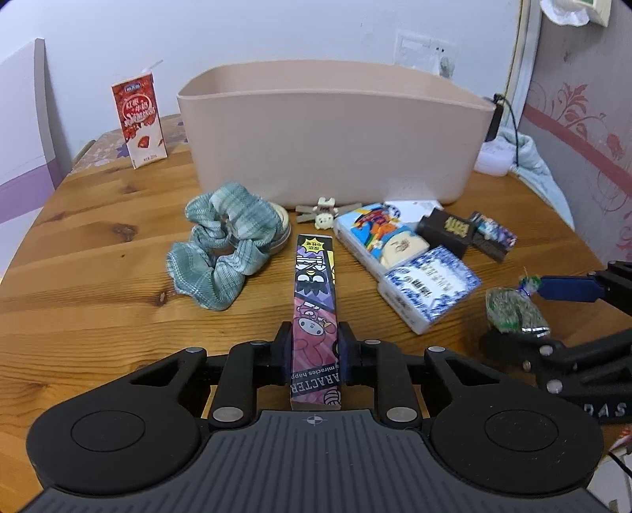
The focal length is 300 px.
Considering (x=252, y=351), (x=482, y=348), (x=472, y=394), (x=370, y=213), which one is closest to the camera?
(x=472, y=394)

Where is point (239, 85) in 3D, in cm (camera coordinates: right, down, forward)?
(-10.0, -22.9, 33.1)

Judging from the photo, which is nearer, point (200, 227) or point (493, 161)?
point (200, 227)

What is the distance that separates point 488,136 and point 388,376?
448mm

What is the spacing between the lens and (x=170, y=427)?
0.052m

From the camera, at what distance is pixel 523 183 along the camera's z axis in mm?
361

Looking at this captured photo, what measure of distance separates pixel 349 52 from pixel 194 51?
0.327 meters

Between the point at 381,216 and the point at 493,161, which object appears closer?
the point at 381,216

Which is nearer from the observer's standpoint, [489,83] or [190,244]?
[190,244]

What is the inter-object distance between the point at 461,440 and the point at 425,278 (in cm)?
15.4

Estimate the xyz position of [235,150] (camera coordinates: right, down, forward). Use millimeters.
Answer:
(-63, -85, 214)

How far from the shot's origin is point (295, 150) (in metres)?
0.219

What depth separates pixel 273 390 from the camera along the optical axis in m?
0.159

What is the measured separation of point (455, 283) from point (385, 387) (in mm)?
144

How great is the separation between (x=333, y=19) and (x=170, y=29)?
333mm

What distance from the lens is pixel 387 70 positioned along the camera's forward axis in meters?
0.343

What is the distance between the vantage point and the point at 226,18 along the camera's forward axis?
412 mm

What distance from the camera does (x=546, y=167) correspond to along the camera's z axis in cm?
57.5

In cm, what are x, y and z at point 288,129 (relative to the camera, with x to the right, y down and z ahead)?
(-2.0, -9.6, 20.3)

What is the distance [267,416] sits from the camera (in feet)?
0.199

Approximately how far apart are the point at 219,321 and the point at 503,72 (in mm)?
935

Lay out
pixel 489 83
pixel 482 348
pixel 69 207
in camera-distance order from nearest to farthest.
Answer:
pixel 482 348 < pixel 69 207 < pixel 489 83

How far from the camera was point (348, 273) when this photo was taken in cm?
22.6
